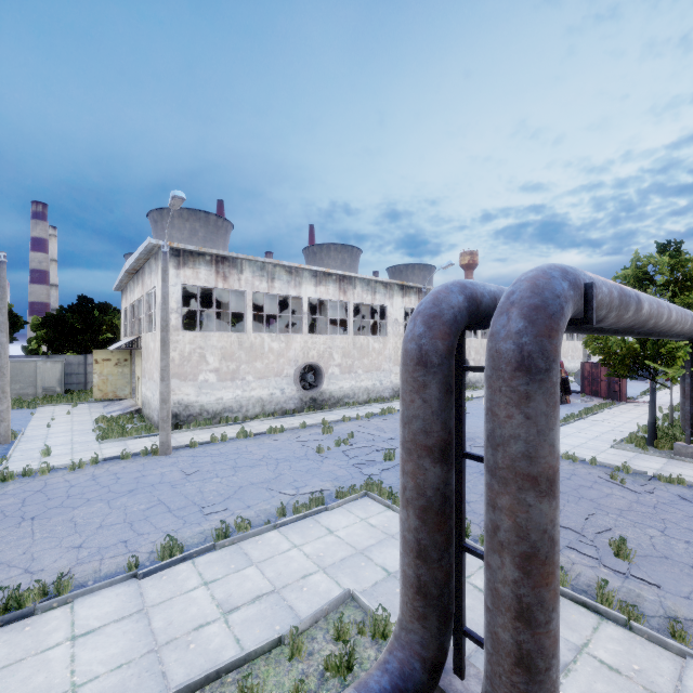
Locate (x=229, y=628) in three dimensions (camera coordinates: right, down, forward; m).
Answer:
(-1.90, 4.57, 5.61)

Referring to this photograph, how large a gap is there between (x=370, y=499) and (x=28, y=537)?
8.57m

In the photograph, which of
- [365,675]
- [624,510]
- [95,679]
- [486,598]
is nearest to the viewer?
[486,598]

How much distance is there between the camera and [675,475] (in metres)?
12.2

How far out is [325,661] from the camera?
4855 mm

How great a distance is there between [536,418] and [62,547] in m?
10.3

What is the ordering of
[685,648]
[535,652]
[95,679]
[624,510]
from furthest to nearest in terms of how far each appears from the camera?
[624,510] → [685,648] → [95,679] → [535,652]

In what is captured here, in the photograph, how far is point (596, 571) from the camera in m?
7.05

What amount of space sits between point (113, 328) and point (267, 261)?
86.3ft

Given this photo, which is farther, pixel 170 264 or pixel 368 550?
pixel 170 264

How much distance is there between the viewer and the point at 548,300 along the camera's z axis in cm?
288

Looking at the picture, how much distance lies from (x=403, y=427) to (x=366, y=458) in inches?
430

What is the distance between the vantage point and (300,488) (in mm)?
11117

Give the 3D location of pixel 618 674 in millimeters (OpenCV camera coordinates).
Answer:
(3798, 4568, 4832)

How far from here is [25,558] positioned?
7480mm

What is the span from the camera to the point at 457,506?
416cm

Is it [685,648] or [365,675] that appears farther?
[685,648]

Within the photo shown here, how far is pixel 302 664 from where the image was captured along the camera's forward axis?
498 cm

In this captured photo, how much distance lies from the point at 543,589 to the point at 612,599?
5.47m

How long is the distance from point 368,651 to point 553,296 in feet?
18.6

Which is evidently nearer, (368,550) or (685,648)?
(685,648)

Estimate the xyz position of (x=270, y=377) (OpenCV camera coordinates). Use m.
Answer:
(-4.93, 1.99, 22.36)

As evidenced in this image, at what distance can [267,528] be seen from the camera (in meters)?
8.53
